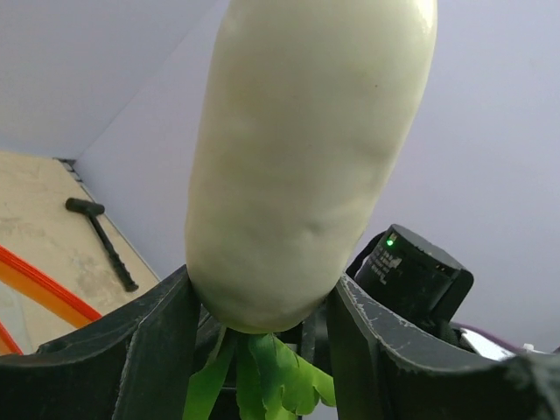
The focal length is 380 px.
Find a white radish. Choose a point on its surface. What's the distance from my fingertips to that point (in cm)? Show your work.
Where the fingertips would meet: pixel (263, 274), depth ≈ 14.8 cm
White radish: pixel (317, 78), depth ≈ 7.8 cm
Ahead = object depth − fingertip depth = 7.8 − 14.8 = -7.0 cm
Right of the fingertips ≈ 1.5 cm
Down from the fingertips ≈ -5.2 cm
Distance = √(ahead² + right² + down²) = √((-7.0)² + 1.5² + (-5.2)²) = 8.8 cm
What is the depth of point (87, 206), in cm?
67.9
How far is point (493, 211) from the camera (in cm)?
64.1
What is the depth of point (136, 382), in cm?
8.1
